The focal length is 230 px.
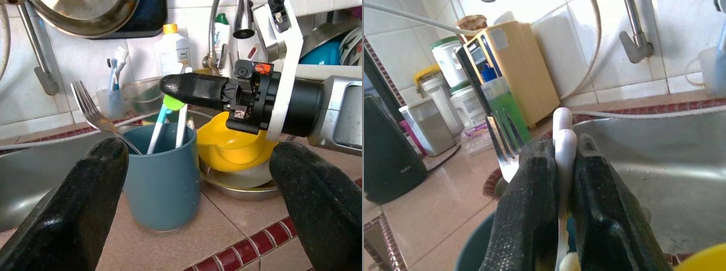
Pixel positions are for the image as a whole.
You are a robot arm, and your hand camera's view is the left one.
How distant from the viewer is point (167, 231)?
0.24 metres

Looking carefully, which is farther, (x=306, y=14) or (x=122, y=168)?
(x=306, y=14)

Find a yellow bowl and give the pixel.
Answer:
(240,144)

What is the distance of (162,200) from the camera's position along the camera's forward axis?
21.4cm

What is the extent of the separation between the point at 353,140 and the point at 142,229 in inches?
8.32

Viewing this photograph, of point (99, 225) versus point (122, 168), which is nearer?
point (99, 225)

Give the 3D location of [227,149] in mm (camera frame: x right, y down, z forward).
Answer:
(49, 17, 242)

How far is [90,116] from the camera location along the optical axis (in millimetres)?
240

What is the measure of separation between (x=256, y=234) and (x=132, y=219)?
0.14m

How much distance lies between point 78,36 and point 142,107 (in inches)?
9.41

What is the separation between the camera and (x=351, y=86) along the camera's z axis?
0.538ft

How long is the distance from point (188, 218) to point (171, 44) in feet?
1.64

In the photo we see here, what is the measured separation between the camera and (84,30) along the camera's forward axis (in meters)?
0.55

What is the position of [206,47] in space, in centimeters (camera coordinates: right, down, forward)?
(8.4, -29.3, 76.4)

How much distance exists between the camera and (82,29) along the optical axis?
1.807 ft

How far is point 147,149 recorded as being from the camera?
0.26 m

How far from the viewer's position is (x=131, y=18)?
59.2 cm

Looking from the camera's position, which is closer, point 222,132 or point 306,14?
point 222,132
